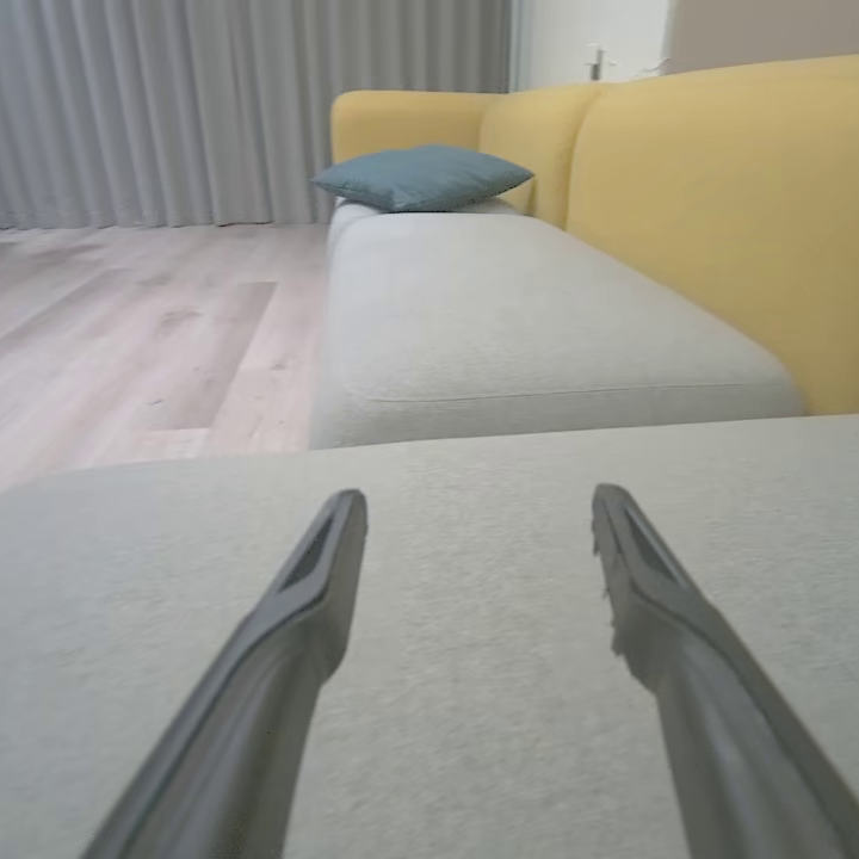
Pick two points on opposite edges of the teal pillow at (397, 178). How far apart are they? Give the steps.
True span ≈ 63.5 cm
Edges: (313, 178), (527, 178)
Span in the image = 527 - 313 = 214 px
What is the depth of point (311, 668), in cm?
7.6
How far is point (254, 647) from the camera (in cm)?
7.1
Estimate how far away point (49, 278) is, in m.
2.226
